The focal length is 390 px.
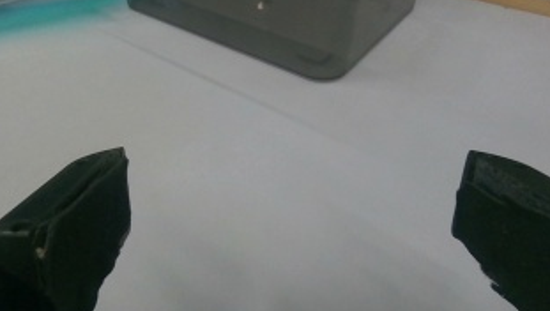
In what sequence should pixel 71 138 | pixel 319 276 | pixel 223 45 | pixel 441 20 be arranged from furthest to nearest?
pixel 441 20
pixel 223 45
pixel 71 138
pixel 319 276

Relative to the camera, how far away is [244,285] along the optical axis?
0.166m

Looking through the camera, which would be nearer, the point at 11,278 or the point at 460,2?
the point at 11,278

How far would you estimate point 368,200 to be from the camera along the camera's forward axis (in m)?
0.199

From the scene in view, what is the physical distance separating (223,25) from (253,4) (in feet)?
0.124

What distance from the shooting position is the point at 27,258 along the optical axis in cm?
5.8

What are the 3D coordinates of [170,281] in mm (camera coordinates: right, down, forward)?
(-46, 55, 166)

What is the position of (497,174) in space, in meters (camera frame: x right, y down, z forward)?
(0.045, 0.004, 0.080)

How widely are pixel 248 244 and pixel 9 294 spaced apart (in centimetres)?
12.5

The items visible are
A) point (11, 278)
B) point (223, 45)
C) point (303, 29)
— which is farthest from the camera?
point (223, 45)

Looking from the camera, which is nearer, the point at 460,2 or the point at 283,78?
the point at 283,78

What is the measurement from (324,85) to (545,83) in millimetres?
152

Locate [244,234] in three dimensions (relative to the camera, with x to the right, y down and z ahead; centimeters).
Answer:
(-1.5, 3.7, 18.3)

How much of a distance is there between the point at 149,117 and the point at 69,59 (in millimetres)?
104

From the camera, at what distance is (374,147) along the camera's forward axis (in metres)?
0.225

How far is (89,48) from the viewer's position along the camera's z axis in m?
0.297

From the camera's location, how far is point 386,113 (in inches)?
9.70

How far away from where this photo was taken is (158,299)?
160 millimetres

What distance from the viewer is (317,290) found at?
166mm

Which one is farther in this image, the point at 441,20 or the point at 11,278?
the point at 441,20

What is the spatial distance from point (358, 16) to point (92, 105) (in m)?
0.181

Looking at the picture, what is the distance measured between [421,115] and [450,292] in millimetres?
115

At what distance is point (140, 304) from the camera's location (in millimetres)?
159
